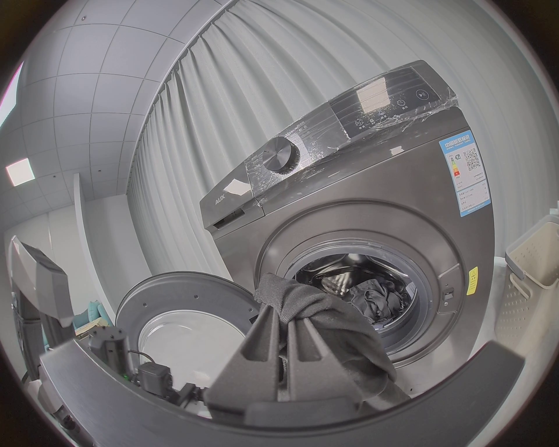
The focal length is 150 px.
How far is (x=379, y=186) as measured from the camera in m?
0.188

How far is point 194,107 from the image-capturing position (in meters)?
1.026

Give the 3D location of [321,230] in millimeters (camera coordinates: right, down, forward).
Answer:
(72, 14, 260)

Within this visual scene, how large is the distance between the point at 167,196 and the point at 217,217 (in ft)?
5.399

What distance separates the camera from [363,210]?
0.696 ft

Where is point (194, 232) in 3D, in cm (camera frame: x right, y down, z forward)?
(-81.4, 9.4, 132.1)

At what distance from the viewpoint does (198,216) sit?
1232mm

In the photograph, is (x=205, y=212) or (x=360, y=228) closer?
(x=360, y=228)

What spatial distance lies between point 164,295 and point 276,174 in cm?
35.3

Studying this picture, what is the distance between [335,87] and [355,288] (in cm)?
89.2

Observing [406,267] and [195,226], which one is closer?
[406,267]

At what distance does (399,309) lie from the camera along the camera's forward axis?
31.2 centimetres

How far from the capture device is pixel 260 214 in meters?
0.299

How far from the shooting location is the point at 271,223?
0.296 meters

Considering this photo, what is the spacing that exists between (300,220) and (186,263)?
1813mm

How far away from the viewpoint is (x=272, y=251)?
1.067ft

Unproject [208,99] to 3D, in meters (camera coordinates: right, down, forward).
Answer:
(-0.586, -1.005, 0.946)

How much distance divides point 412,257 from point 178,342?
0.512 m

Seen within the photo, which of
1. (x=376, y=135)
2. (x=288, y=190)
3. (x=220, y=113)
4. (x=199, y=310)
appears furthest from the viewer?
(x=220, y=113)

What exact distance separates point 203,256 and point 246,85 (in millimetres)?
1462

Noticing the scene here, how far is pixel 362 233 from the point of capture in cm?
22.7

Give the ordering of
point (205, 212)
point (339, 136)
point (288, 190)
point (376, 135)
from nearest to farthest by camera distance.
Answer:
point (376, 135) → point (339, 136) → point (288, 190) → point (205, 212)

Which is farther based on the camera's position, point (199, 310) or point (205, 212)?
point (205, 212)
